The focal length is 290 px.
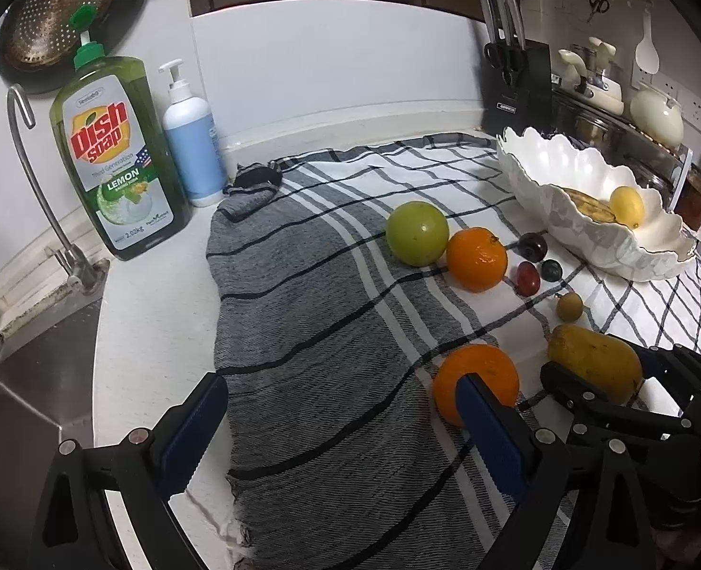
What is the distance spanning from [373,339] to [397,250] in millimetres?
69

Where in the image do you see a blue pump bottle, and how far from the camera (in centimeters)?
(190, 132), 25.0 centimeters

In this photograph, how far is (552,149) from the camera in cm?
32.0

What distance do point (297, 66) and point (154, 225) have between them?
0.921ft

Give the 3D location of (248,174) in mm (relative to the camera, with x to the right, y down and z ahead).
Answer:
(-118, -130, 310)

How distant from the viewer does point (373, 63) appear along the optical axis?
359 mm

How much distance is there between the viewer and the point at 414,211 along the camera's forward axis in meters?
0.20

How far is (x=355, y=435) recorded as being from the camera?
0.14m

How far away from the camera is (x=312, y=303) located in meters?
0.20

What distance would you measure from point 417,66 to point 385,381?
0.50 m

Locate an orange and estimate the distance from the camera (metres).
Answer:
(497, 373), 0.124 metres

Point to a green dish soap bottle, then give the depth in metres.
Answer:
[116, 160], 0.192 metres

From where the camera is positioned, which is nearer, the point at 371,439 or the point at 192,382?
the point at 371,439

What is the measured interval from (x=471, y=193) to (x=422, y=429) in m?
0.27

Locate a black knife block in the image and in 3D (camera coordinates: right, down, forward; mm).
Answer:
[518, 82], at (311, -374, 375)

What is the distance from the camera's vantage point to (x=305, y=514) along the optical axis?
0.357 ft

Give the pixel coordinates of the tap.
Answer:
[44,193]

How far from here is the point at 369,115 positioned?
0.41 m

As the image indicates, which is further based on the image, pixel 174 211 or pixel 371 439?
pixel 174 211

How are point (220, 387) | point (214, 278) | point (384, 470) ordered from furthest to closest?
1. point (214, 278)
2. point (384, 470)
3. point (220, 387)

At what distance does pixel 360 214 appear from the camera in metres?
0.28

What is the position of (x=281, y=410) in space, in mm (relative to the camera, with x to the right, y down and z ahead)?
(-38, 69, 148)
